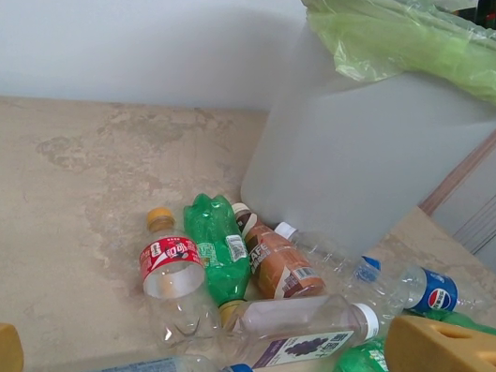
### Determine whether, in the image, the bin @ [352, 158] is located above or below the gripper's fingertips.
above

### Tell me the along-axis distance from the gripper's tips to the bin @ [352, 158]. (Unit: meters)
0.304

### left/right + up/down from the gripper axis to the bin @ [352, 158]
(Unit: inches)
right by 6.4 / down by 2.3

